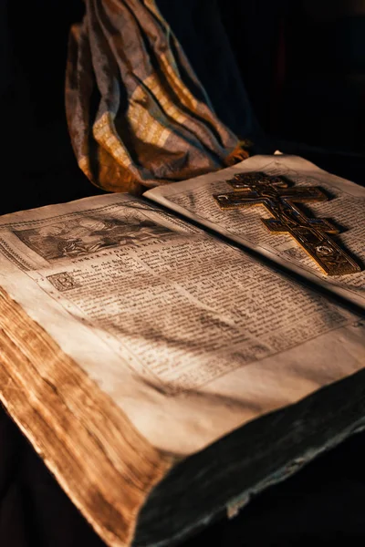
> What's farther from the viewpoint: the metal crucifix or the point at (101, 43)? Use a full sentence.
Out of the metal crucifix and the point at (101, 43), the one further from the camera is the point at (101, 43).
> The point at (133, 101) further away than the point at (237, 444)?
Yes.
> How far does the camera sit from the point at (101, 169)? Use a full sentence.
In this image, the depth of the point at (101, 169) is roughly 1025 mm.
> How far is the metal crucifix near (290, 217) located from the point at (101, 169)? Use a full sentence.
From the metal crucifix near (290, 217) to the point at (101, 169) it is 275 mm.
